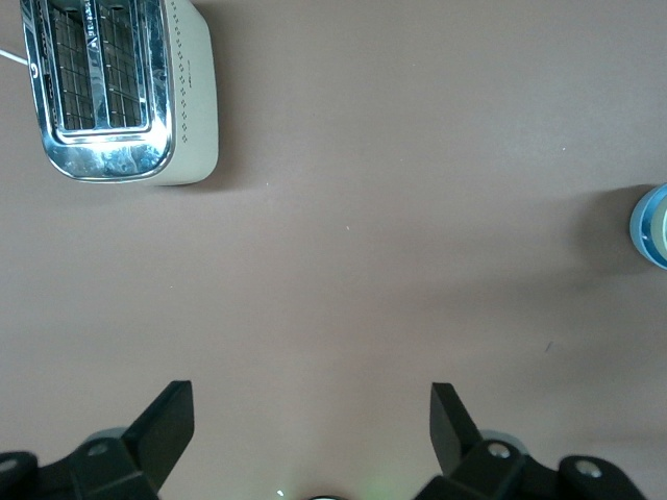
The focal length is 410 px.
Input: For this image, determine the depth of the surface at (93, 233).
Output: 25.2 inches
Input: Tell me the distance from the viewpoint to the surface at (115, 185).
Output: 24.7 inches
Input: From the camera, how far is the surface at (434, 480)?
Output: 3.4 inches
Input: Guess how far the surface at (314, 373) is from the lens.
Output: 26.0 inches
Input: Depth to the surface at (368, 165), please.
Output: 23.9 inches
